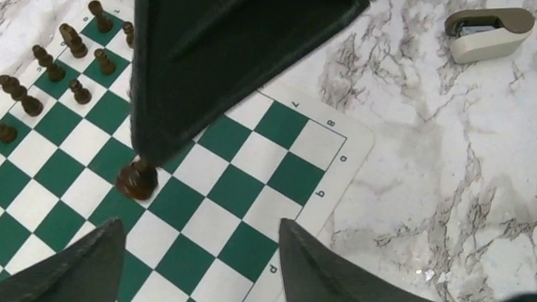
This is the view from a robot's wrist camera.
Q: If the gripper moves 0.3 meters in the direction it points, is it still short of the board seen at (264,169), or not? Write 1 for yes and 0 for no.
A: 0
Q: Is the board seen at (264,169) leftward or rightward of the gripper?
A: right
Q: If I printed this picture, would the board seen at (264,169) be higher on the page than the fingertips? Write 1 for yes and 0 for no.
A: 1
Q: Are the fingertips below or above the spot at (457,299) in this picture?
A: above
